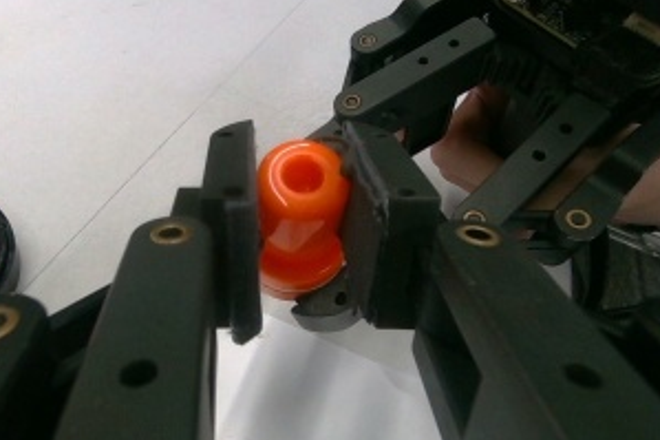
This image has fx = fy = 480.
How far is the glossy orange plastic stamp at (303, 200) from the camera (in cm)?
11.1
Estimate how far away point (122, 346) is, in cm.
5.6
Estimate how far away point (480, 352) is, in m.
0.06
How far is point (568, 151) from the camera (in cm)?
11.3
